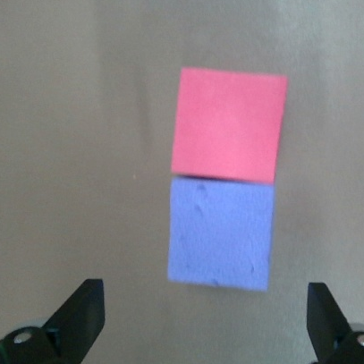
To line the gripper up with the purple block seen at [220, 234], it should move 0.2 in right and 0.9 in up.
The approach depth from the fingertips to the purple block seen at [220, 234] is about 1.4 in.
